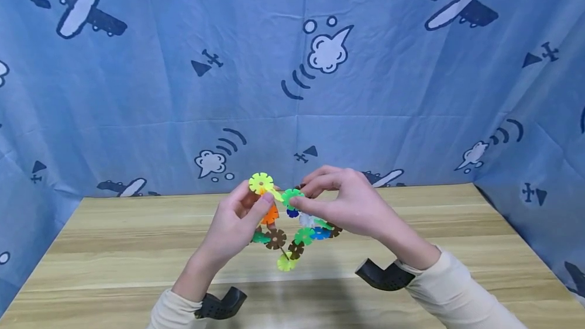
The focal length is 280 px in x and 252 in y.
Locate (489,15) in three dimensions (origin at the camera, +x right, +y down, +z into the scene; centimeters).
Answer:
(33.1, -27.8, 47.6)

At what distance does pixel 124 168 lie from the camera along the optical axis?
62.5 cm

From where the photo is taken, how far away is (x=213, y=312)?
361 millimetres

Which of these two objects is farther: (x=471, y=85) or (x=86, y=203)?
(x=86, y=203)

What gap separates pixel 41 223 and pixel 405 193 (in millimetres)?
845

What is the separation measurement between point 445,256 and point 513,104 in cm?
49.4

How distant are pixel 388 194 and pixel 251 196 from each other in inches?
17.39

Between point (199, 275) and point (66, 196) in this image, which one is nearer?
point (199, 275)

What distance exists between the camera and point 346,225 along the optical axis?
321mm

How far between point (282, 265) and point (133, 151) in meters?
0.435

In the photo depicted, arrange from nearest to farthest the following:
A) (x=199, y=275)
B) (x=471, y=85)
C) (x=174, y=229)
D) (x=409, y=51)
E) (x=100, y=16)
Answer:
(x=199, y=275), (x=100, y=16), (x=409, y=51), (x=471, y=85), (x=174, y=229)

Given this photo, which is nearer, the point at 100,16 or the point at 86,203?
the point at 100,16

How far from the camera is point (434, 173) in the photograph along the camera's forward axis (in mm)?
722

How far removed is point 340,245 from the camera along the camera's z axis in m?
0.607

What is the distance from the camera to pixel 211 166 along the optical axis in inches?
25.66

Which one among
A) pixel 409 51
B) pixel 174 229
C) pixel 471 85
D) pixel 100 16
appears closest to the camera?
pixel 100 16

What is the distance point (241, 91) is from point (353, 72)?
0.721 feet

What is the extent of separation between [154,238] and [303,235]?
37.9 cm

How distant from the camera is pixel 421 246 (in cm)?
30.9

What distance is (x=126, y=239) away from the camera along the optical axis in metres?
0.590

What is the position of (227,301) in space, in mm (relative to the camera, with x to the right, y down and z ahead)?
(-86, 197, 375)

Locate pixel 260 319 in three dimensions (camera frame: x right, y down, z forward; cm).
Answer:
(-5.5, 29.1, 49.2)

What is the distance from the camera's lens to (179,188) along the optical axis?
2.259 feet
